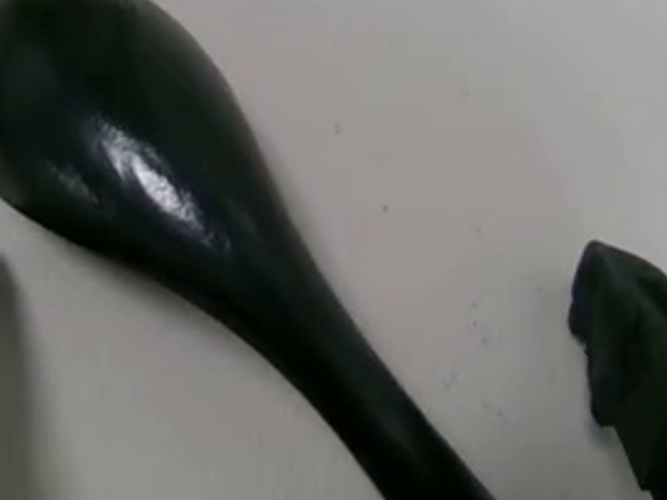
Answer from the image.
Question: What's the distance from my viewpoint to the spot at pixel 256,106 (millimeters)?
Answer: 123 millimeters.

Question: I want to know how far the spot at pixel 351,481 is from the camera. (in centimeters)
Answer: 11.6 centimeters.

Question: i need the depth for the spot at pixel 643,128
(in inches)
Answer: 5.3 inches.

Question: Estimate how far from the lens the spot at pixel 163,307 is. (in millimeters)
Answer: 116 millimeters.

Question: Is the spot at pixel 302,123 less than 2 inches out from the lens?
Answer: No.

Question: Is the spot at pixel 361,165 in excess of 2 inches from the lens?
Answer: Yes.

